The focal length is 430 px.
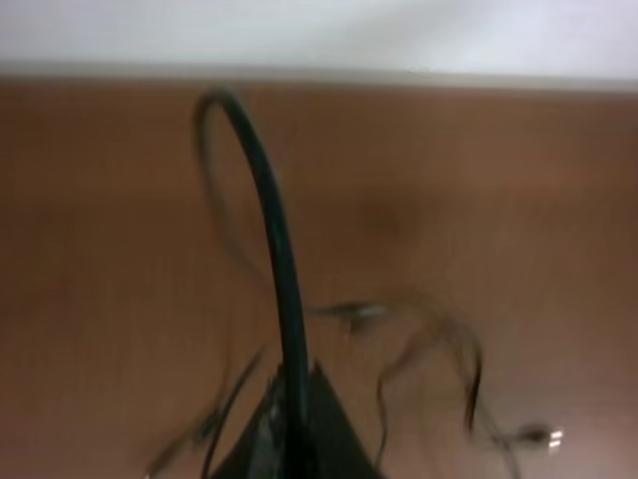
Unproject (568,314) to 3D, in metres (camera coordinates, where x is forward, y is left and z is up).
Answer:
(0.490, -0.281, -0.085)

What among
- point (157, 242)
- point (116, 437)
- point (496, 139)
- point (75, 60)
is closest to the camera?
point (116, 437)

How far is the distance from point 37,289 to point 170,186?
0.530 feet

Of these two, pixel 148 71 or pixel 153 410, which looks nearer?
pixel 153 410

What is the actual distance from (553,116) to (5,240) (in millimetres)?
645

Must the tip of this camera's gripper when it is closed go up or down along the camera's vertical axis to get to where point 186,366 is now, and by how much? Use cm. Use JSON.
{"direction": "down", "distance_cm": 8.9}

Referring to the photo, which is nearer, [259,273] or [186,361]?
[186,361]

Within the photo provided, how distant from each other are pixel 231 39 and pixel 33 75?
22.1cm

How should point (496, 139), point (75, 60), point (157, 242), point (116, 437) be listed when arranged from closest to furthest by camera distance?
point (116, 437), point (157, 242), point (75, 60), point (496, 139)

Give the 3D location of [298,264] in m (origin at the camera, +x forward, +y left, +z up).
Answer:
(0.455, 0.022, -0.026)

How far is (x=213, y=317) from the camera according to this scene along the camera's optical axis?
42.8 cm

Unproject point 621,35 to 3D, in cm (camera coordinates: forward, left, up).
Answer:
(50.3, -35.0, 23.6)

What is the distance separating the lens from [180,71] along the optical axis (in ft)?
1.608

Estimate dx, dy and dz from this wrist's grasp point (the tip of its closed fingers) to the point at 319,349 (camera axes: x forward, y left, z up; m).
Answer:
(0.342, -0.003, -0.077)

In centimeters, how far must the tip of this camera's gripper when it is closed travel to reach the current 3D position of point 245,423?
35.0

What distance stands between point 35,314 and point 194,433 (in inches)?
7.45

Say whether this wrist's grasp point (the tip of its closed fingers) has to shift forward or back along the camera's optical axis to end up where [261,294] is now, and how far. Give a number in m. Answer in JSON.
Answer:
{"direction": "forward", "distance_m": 0.346}

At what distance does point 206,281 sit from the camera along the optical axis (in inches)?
17.16

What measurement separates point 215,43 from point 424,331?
38.5cm

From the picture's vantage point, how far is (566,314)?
0.490 meters

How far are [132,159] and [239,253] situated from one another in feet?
0.506

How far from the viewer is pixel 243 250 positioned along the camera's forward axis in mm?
450

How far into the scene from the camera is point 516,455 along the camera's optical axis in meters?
0.442

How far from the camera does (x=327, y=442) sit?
2.51 inches

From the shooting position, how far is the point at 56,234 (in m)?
0.423

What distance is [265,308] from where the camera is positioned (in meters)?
0.439

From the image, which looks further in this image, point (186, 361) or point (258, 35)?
point (258, 35)
